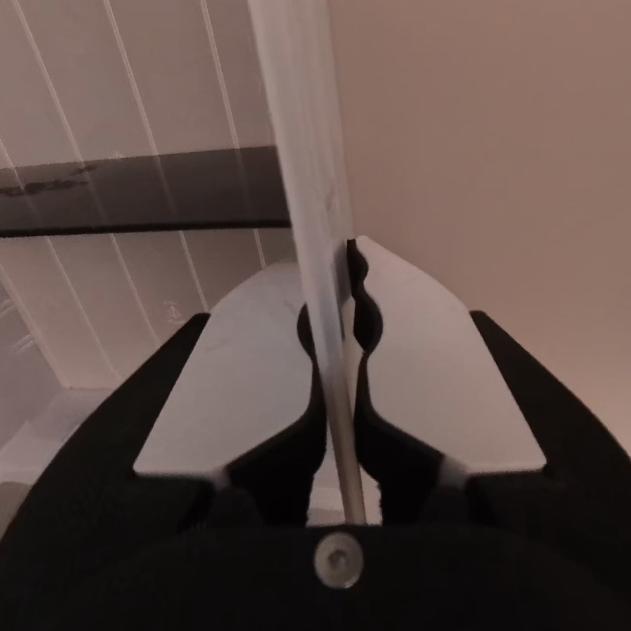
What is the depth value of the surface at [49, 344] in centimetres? approx. 24.5 centimeters
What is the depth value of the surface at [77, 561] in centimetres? approx. 6.0 centimeters
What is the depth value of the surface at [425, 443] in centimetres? approx. 6.9 centimeters
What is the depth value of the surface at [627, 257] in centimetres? approx. 15.3 centimeters
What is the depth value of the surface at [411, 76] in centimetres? approx. 13.2 centimeters
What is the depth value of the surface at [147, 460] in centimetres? approx. 7.1 centimeters
